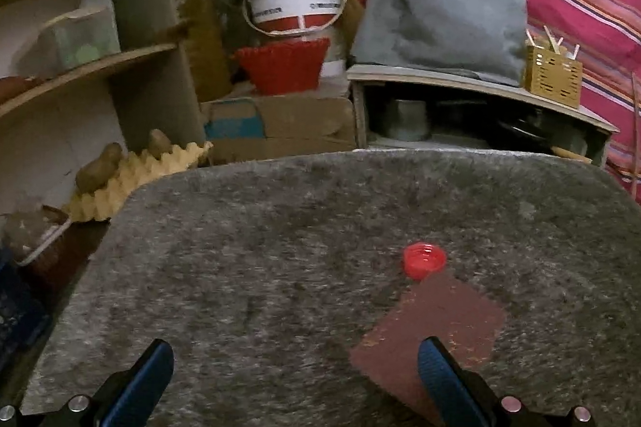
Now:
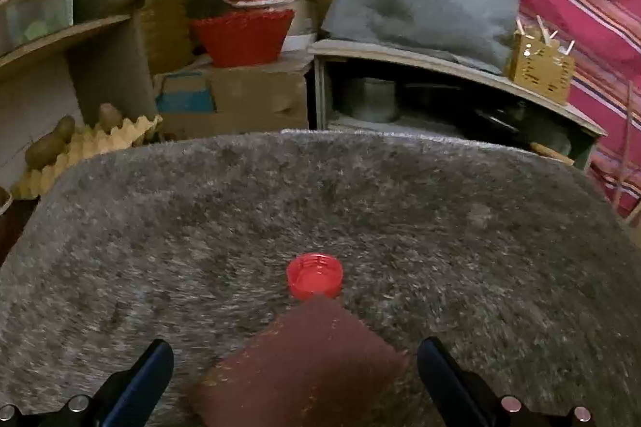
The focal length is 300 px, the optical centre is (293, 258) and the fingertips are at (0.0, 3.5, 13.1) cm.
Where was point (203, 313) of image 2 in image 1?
[338, 297]
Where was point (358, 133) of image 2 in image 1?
[419, 150]
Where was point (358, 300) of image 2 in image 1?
[457, 277]
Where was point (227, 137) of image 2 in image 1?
[308, 156]
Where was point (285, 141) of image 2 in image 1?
[364, 158]
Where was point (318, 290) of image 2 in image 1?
[430, 269]
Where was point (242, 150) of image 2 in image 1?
[329, 166]
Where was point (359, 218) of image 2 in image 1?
[440, 217]
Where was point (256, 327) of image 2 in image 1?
[387, 302]
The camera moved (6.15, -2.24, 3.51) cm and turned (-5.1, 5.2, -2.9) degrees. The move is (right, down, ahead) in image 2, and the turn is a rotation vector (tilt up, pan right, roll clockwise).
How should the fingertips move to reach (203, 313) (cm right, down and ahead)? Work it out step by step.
Same point in image 1: (338, 297)
Lens distortion: small
With the camera's turn undone = (338, 297) rotated by (5.1, -5.2, 2.9) degrees = (309, 271)
Parallax in x = 309 - 203 = 106 px
Pixels from centre = 309 - 293 = 16 px
Depth = (focal length * move right - pixels from centre * move ahead) / parallax = (300 * 6.15 - 16 * 3.51) / 106 = (1845 - 56.16) / 106 = 1788.84 / 106 = 16.9 cm
Right of the camera: about -5.3 cm
Down from the camera: about 3.2 cm
Offset = (right, down, depth) - fingertips = (-5.3, 3.2, 16.9) - (0.0, 3.5, 13.1) = (-5.3, -0.3, 3.8) cm
Between the fingers? no
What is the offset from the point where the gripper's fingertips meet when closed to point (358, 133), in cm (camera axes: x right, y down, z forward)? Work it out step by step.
Same point in image 1: (419, 150)
Lens distortion: too large to triangulate
Depth by eye: about 27.8 cm
Right of the camera: about 6.5 cm
Down from the camera: about -12.6 cm
Offset = (right, down, depth) - fingertips = (6.5, -12.6, 27.8) - (0.0, 3.5, 13.1) = (6.5, -16.1, 14.7) cm
Between the fingers? no
